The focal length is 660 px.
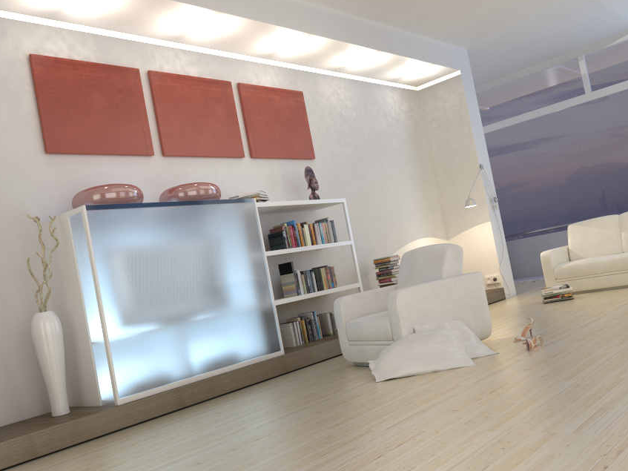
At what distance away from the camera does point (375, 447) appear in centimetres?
282

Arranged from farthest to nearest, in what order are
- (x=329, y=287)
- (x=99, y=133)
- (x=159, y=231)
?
1. (x=329, y=287)
2. (x=99, y=133)
3. (x=159, y=231)

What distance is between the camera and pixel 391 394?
3894 millimetres

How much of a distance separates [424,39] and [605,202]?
29.1 ft

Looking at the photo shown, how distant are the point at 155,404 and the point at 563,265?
5.37m

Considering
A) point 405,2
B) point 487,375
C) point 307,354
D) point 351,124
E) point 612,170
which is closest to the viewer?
point 487,375

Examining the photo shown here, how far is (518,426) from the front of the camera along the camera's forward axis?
2742 mm

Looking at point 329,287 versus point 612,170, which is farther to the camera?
point 612,170

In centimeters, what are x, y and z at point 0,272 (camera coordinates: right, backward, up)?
(-225, -470, -27)

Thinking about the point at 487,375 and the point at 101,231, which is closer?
the point at 487,375

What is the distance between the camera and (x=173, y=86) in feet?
20.3

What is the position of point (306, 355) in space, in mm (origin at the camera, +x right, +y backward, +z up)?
(-67, -5874, -1078)

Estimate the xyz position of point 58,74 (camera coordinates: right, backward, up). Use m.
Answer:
(-2.06, -5.31, 1.29)

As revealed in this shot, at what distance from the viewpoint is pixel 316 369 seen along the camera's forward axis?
221 inches

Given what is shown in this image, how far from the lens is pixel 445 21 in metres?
8.19

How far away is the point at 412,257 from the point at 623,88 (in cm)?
665

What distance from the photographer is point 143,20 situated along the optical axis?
226 inches

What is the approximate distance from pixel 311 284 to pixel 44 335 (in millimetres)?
2794

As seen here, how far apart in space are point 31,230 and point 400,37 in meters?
5.13

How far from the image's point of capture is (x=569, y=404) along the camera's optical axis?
9.62 ft

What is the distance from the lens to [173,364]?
484cm

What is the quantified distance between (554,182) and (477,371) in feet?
40.7

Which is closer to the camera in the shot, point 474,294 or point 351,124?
point 474,294
